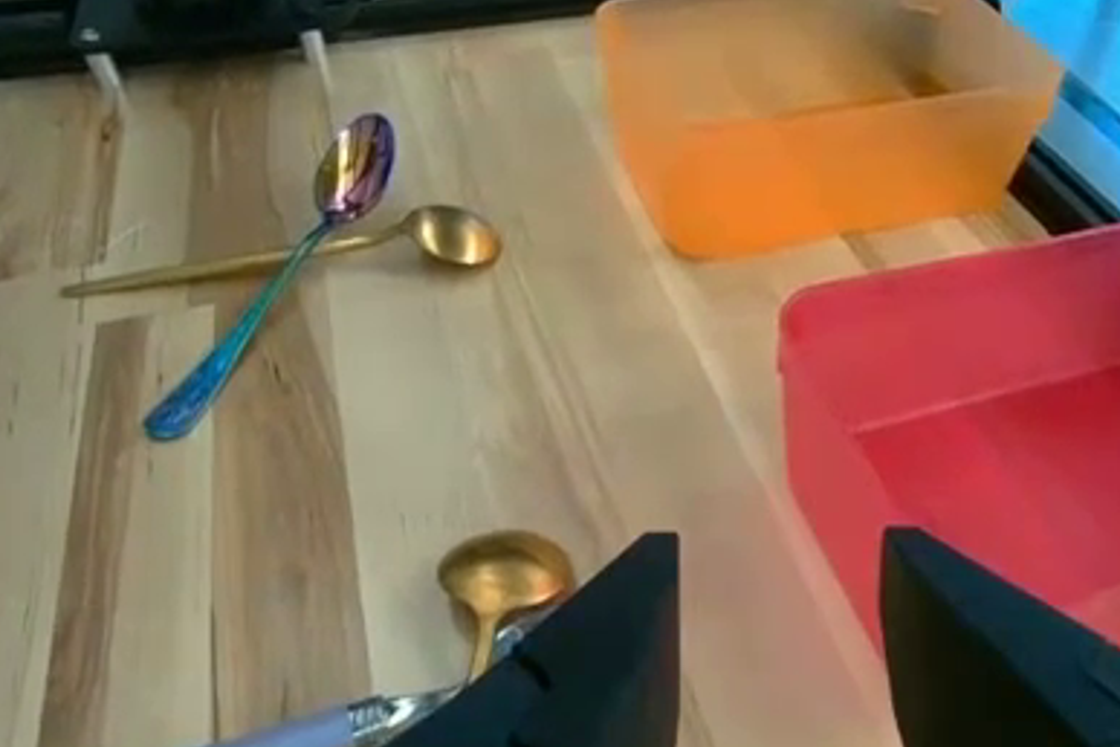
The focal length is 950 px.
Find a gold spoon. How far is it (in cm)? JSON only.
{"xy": [507, 571], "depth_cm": 28.9}
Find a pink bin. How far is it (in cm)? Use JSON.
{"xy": [1118, 403], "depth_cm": 35.6}
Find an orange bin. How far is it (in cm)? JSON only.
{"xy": [846, 143], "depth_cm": 38.7}
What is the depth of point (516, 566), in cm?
29.1
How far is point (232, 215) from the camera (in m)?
0.423
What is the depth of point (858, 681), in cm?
27.9
